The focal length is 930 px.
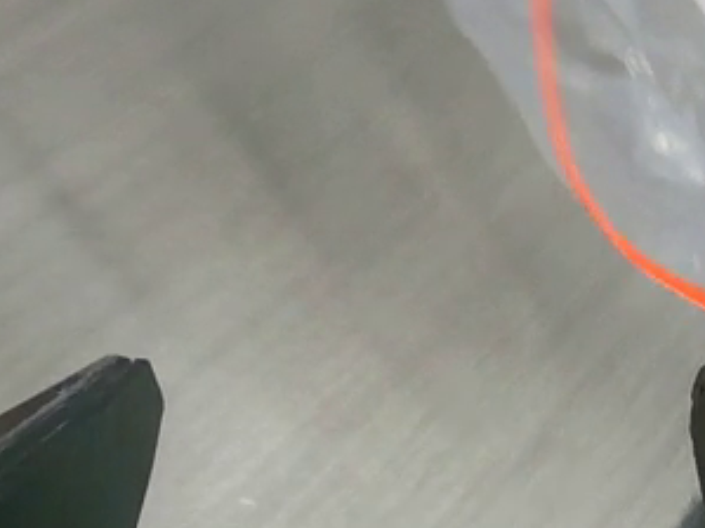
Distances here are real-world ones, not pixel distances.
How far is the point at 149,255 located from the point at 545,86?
9.03 inches

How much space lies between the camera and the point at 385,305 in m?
0.438

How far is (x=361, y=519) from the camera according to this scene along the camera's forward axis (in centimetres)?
42.0

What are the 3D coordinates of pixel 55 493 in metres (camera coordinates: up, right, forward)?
(-0.027, -0.035, 0.113)

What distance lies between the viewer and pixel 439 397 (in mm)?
443

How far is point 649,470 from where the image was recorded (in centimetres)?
48.7

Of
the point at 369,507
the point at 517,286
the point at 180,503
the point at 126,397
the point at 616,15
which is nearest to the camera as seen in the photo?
the point at 126,397

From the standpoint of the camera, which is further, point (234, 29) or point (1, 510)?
point (234, 29)

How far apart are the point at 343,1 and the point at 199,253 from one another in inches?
5.66

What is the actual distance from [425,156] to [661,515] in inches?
9.10

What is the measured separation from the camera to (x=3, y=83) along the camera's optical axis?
385 millimetres

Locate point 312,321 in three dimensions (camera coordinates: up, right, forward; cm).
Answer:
(-2.6, -1.7, 42.3)

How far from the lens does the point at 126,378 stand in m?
0.138

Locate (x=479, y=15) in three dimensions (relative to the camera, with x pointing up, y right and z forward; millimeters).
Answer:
(130, 67, 481)

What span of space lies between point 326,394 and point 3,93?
185mm

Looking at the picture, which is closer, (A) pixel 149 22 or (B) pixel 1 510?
(B) pixel 1 510

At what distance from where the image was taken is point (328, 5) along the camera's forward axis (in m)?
0.448

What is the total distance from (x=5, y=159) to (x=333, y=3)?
0.167 meters

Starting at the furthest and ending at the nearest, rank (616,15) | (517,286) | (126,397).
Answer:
(616,15), (517,286), (126,397)

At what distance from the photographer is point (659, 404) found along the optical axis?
494 mm

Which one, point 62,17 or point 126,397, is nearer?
point 126,397

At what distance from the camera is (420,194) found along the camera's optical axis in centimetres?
45.3

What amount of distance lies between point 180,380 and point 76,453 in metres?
0.281
